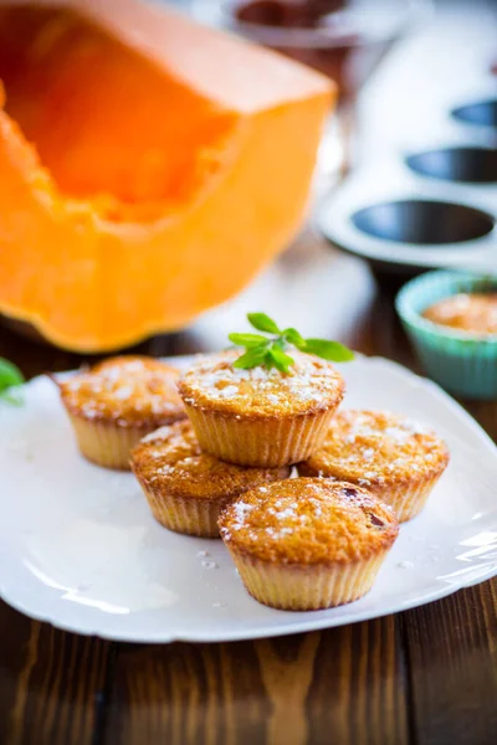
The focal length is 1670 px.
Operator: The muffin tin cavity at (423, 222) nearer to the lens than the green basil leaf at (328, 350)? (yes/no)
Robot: no
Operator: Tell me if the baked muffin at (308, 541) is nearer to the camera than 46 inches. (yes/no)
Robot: yes
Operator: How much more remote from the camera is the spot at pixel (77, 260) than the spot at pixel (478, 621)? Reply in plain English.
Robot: Measured from the camera, the spot at pixel (77, 260) sits behind the spot at pixel (478, 621) by 6.8 inches.
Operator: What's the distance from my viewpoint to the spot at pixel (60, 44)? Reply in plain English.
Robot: The scene depth at the spot at pixel (60, 44) is 37.5 inches.
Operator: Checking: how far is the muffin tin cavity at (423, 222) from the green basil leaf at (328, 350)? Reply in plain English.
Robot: The Euclidean distance from the muffin tin cavity at (423, 222) to the green basil leaf at (328, 350) measures 10.4 inches.
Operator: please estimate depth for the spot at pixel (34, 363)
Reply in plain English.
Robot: The spot at pixel (34, 363) has a depth from the camera of 34.1 inches.
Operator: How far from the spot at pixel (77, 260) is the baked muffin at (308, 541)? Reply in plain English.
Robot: A string stretched from the baked muffin at (308, 541) to the spot at pixel (77, 260) would measure 9.5 inches.
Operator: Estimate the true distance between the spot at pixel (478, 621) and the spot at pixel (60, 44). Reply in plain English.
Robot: The vector from the spot at pixel (478, 621) to the spot at pixel (60, 44) has a length of 18.9 inches.
